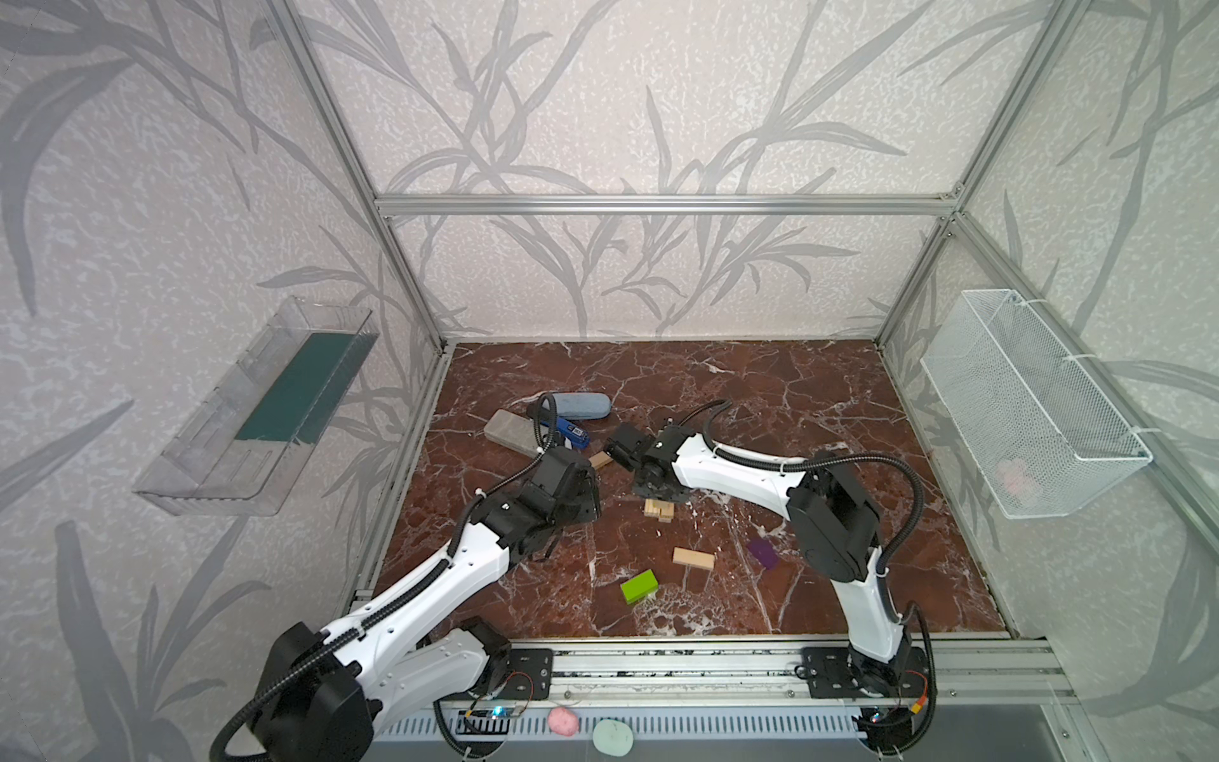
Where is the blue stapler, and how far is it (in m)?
(541, 414), 1.039 m
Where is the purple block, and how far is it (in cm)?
(768, 555), 87.9 cm
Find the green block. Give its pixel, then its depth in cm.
(642, 585), 82.6 cm
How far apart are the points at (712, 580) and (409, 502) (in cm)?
62.0
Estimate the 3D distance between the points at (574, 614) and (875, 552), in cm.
51.2
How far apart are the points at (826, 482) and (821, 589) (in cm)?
38.7
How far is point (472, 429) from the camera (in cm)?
106.5
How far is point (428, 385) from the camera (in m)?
1.208
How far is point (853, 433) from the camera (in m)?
1.059
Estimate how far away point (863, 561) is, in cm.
52.9
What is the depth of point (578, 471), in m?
0.632
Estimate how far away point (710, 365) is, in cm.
118.9
